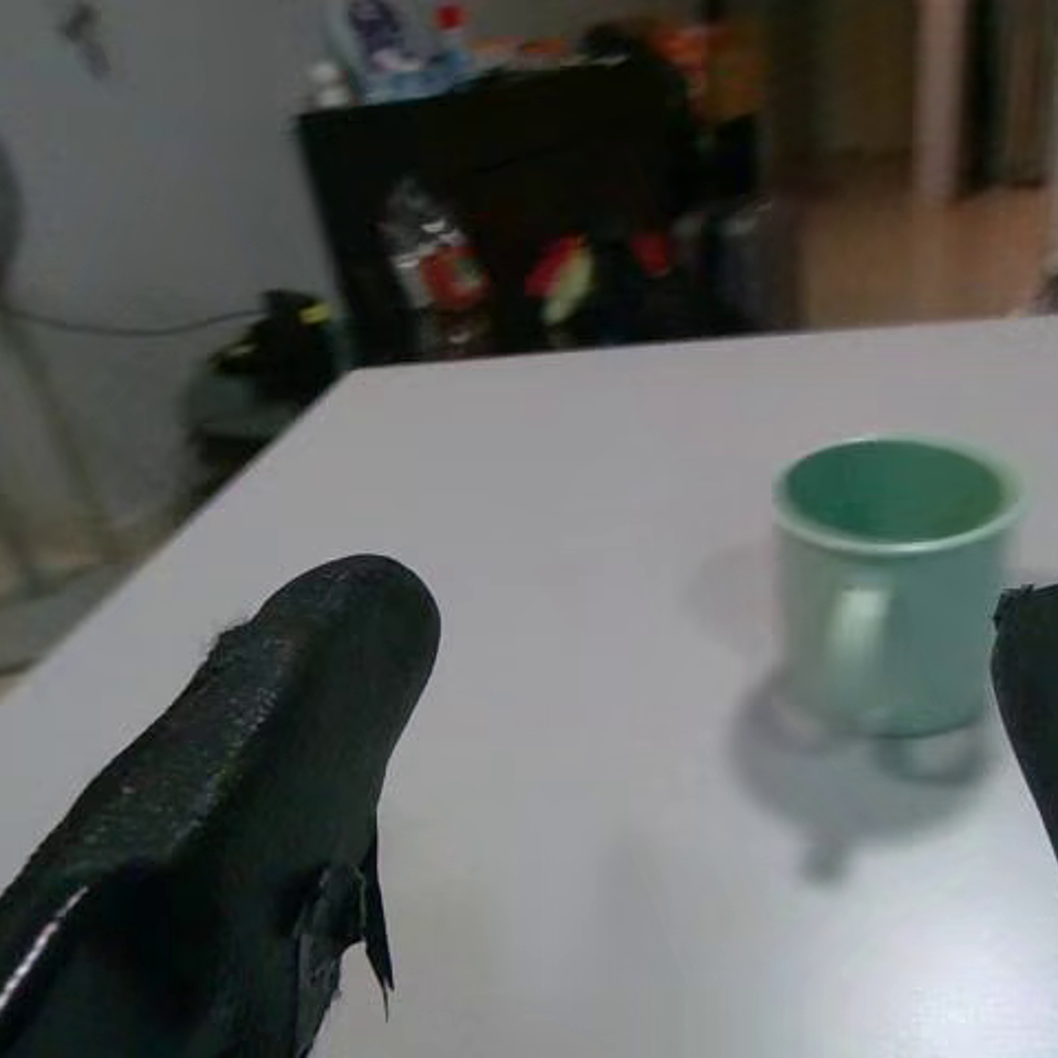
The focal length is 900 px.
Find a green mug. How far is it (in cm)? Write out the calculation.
Position in the image: (891, 523)
Endpoints: (899, 437), (899, 735)
Size in pixels = 735 - 437 = 298 px
Real size ≈ 10.3 cm
Distance from the camera = focal length · real size / size in pixels = 900 · 10.3 / 298 = 31.1 cm
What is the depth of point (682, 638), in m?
0.37
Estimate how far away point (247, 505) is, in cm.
53.7
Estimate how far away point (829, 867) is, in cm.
27.2
